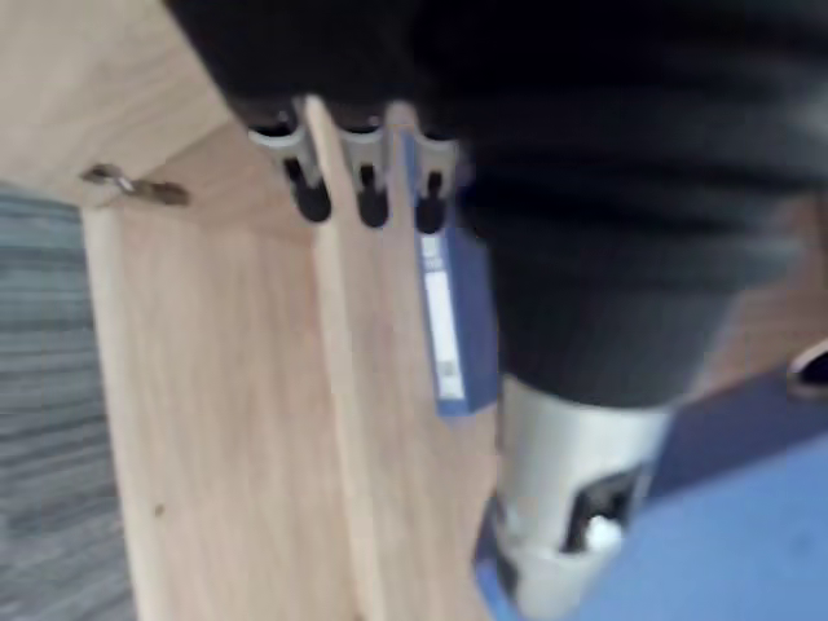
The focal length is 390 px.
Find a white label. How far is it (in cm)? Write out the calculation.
Location: (444, 337)
Endpoints: (434, 271), (452, 398)
Size in the image = √((452 - 434)² + (398 - 271)²) = 128 px
True size ≈ 12.9 cm
Depth = focal length · true size / size in the image = 390 · 12.9 / 128 = 39.3 cm
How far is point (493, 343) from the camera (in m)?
0.454
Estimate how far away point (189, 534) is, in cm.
53.5
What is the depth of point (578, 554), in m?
0.109
